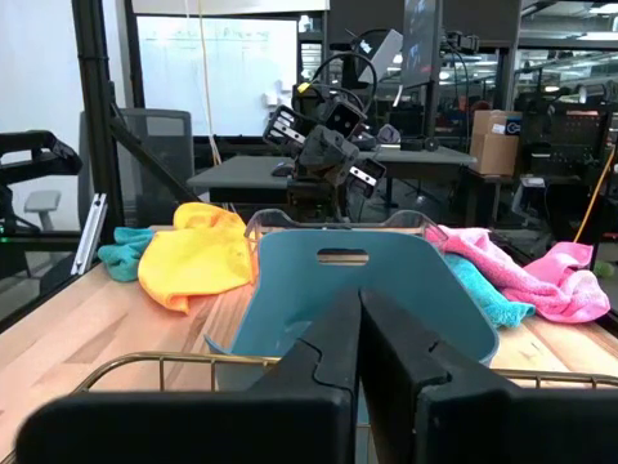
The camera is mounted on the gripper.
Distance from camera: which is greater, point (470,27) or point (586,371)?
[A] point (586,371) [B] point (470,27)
[B]
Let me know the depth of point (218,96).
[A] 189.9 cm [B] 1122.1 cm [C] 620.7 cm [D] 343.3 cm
[D]
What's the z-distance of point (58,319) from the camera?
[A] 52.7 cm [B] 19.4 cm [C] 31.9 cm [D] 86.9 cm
[A]
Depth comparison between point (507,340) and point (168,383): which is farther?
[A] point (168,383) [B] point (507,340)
[B]
